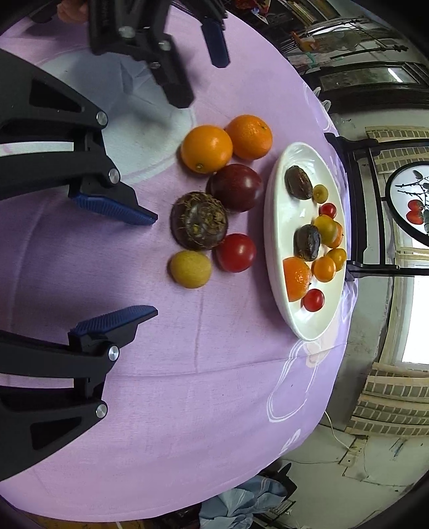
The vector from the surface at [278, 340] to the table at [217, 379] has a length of 3.7 inches.
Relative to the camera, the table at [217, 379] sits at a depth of 6.4 inches.
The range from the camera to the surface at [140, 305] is 4.9 inches.
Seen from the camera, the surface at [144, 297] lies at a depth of 5.0 inches.
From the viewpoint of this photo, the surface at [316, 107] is 13.2 inches away.
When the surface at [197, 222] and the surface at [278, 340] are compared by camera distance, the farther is the surface at [278, 340].
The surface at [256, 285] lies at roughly 7.6 inches from the camera.
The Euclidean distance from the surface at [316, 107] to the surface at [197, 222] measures 20.1 inches.
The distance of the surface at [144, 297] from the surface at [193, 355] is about 2.5 inches.
